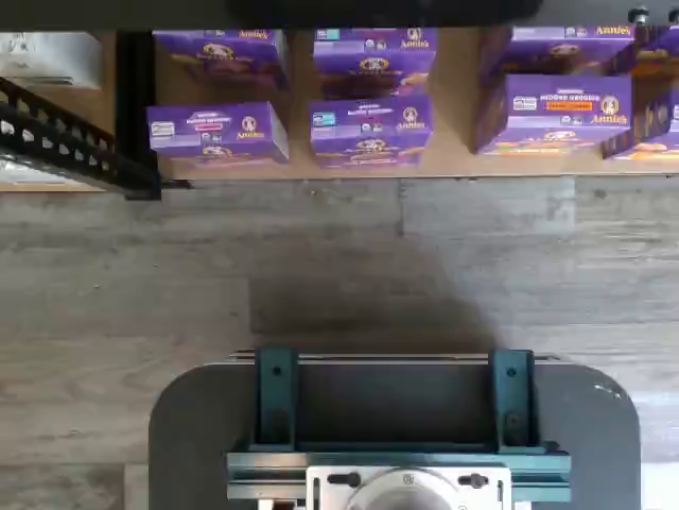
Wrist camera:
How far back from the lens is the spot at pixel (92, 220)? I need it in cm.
101.3 cm
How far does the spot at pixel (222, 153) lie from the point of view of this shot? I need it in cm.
77.7 cm
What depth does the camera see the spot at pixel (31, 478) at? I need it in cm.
102.2 cm
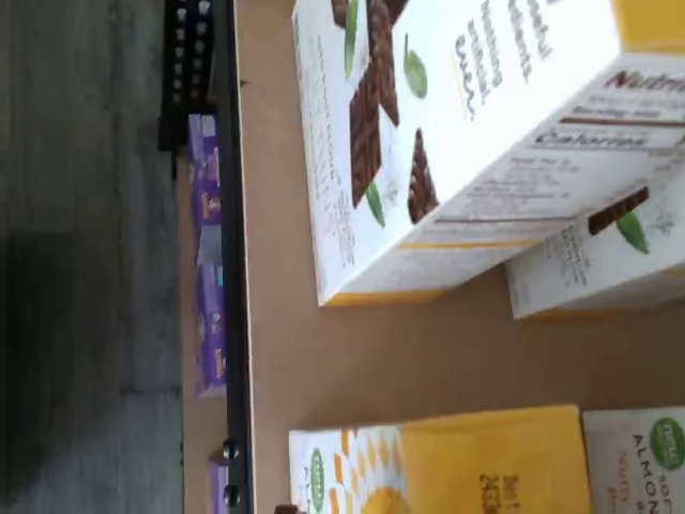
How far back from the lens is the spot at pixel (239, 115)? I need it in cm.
29.8 cm
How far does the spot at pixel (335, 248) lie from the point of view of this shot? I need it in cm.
24.6 cm
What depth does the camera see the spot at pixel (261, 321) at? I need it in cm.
26.9 cm
